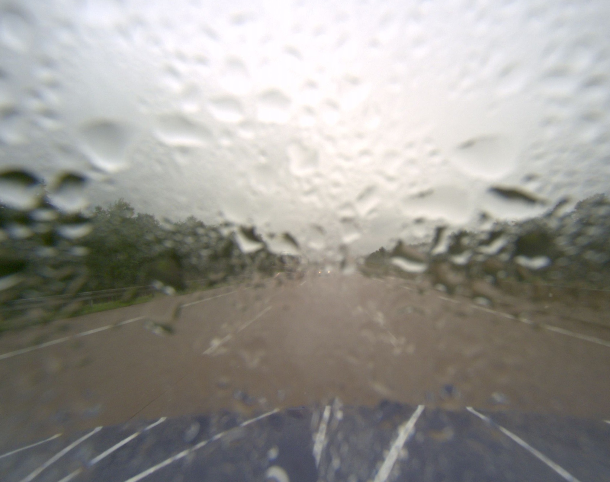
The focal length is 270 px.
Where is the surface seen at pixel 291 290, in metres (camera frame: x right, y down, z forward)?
(-0.87, 3.43, 18.84)

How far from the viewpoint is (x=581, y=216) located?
51271 mm

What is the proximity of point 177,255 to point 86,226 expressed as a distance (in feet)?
41.9

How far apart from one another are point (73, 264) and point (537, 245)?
80240mm

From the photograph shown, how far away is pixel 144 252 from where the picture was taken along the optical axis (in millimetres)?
41319

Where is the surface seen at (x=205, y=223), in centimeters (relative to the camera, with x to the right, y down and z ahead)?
(-2293, -369, 6723)

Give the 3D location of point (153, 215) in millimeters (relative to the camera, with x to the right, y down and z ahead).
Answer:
(-25828, -4025, 50560)

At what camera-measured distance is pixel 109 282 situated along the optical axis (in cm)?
3116

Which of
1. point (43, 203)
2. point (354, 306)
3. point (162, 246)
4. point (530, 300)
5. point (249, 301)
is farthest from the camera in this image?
point (162, 246)

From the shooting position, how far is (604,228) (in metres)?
47.9

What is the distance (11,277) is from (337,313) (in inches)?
1202

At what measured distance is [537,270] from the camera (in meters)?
56.4

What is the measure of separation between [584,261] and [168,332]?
71.7 meters

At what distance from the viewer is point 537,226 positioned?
60.6 m

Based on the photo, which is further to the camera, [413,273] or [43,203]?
[43,203]

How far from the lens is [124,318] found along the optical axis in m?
10.2

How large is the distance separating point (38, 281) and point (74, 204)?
14598 millimetres

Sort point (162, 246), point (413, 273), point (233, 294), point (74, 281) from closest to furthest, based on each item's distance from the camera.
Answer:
1. point (233, 294)
2. point (413, 273)
3. point (74, 281)
4. point (162, 246)

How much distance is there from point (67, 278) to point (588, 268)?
263 ft

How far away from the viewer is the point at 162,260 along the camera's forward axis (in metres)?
40.5

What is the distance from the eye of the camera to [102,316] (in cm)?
1098

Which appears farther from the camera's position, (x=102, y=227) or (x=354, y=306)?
(x=102, y=227)

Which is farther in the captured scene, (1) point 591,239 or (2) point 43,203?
(1) point 591,239
